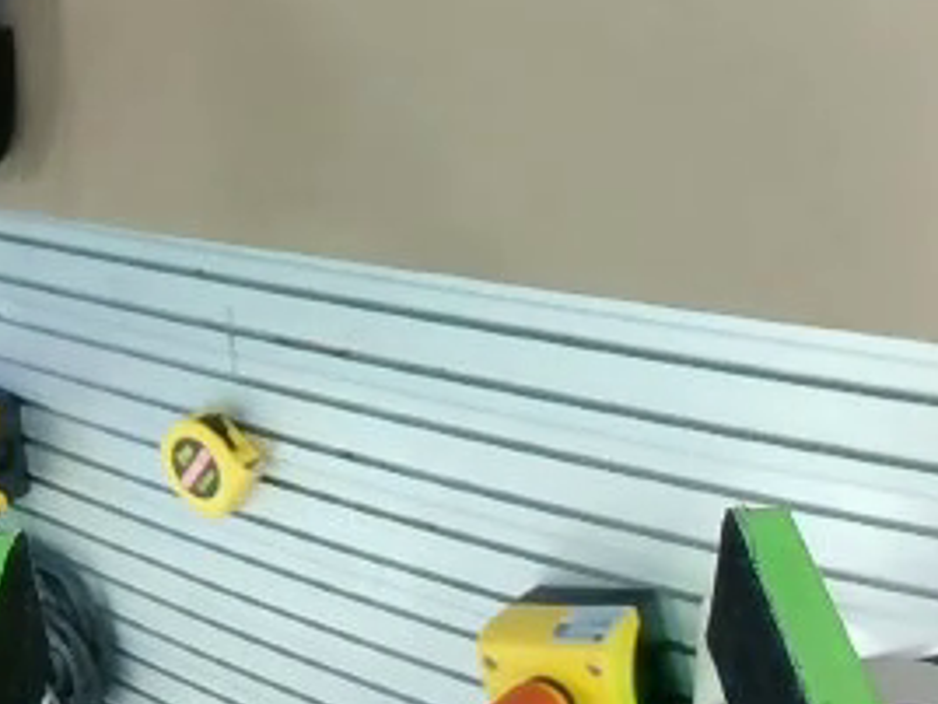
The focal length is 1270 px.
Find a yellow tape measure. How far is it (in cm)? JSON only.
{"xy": [211, 460], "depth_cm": 72.7}
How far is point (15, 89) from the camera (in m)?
0.567
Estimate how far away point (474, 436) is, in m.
0.629
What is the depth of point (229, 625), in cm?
78.6
